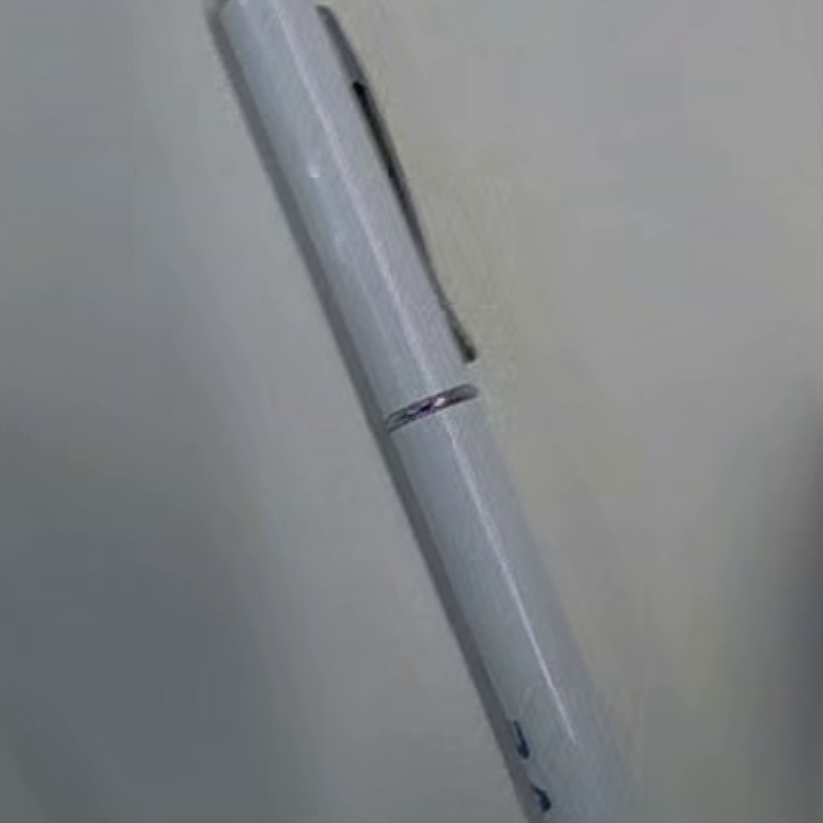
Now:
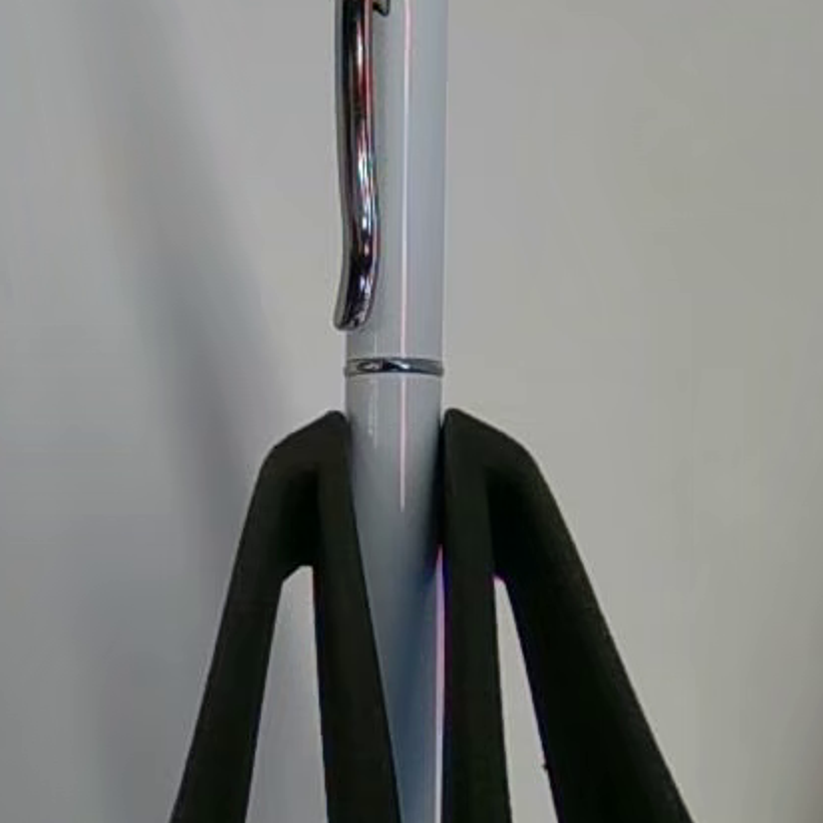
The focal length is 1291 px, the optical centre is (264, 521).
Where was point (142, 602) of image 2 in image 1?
[255, 521]
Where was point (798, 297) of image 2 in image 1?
out of view
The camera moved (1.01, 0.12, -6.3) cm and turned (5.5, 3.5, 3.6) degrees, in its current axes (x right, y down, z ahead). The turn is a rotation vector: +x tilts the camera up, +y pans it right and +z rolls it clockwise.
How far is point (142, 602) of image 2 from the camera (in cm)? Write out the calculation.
Match in image 1: (255, 521)
Lens distortion: small
Without the rotation = (255, 521) rotated by (-5.5, -3.5, -3.6) degrees = (180, 648)
Disparity in y = 648 − 602 = 46 px
Pixels from centre = 648 − 521 = 127 px
Depth = (focal length × move down − pixels from centre × move ahead) ÷ disparity = (1291 × 0.12 − 127 × (-6.3)) ÷ 46 = (154.92 − (-800.1)) ÷ 46 = 955.02 ÷ 46 = 20.8 cm
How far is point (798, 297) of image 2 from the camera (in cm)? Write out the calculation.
Match in image 1: out of view, so can't triangulate
Depth ≈ 23.1 cm
